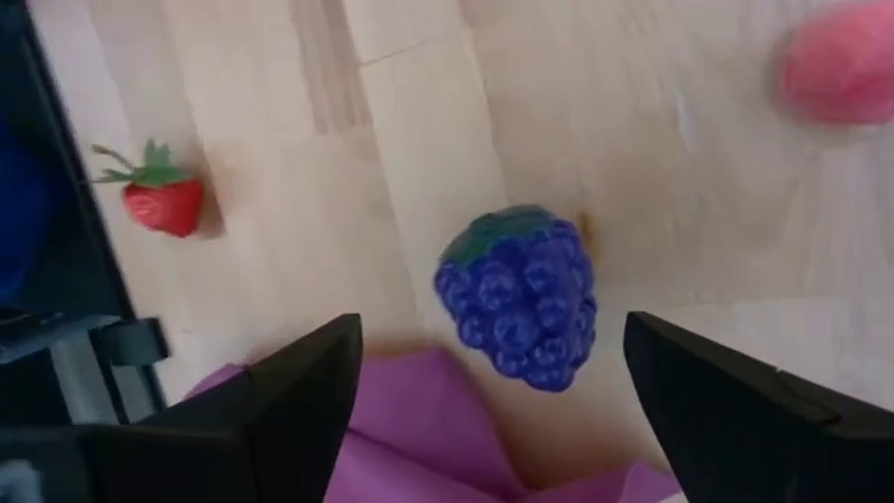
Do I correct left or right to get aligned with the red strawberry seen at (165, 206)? Left.
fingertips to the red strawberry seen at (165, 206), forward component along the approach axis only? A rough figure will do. 102 mm.
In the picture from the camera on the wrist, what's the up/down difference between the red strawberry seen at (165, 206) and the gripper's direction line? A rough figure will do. 5 mm up.
